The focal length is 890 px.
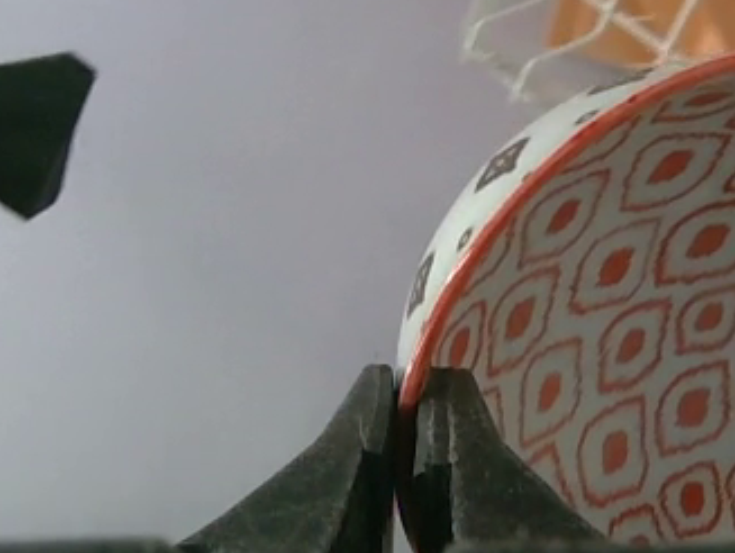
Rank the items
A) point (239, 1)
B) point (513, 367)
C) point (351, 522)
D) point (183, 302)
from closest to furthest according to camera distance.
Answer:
point (351, 522), point (513, 367), point (239, 1), point (183, 302)

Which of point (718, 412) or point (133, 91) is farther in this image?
point (133, 91)

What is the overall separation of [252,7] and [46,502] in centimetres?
47.0

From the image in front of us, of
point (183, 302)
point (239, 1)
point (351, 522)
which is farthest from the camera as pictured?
point (183, 302)

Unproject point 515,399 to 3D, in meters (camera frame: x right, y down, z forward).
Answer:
(0.029, 0.024, 0.172)

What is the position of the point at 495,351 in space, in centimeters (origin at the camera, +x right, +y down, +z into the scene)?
(2.4, 1.4, 16.7)

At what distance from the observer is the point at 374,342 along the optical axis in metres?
0.80

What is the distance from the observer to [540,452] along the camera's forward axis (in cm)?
17.6

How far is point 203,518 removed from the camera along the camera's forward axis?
0.83 m

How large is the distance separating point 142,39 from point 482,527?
706 mm

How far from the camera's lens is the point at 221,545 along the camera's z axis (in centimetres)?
7.7

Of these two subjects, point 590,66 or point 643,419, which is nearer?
point 643,419

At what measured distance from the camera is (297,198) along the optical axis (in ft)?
2.51

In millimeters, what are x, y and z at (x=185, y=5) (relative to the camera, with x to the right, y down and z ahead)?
(-144, -216, 721)

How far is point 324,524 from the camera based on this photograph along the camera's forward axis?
82 millimetres

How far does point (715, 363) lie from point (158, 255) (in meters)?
0.64

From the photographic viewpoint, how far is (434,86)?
0.75 metres

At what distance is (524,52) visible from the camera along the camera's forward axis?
737mm

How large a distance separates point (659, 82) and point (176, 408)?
0.72 m

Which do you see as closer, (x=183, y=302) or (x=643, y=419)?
(x=643, y=419)

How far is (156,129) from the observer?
0.74m

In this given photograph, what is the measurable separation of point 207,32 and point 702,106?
2.051 ft

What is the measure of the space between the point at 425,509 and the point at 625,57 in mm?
653
